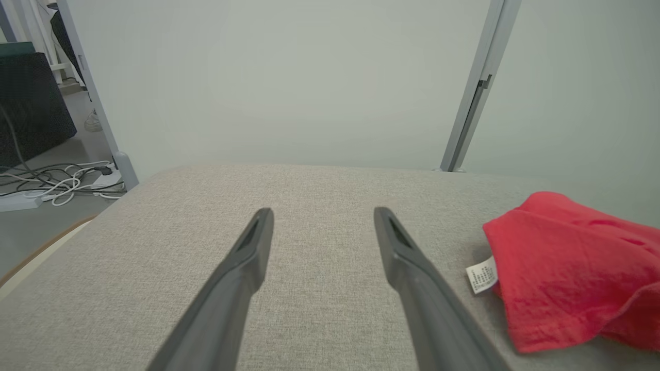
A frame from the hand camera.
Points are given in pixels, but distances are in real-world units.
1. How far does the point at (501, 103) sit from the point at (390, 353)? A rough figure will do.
72 cm
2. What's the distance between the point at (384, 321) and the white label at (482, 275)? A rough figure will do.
11 cm
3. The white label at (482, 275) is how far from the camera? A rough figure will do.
23 cm
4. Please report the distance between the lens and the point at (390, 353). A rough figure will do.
18 cm
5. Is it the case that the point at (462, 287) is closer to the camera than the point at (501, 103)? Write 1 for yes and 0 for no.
1
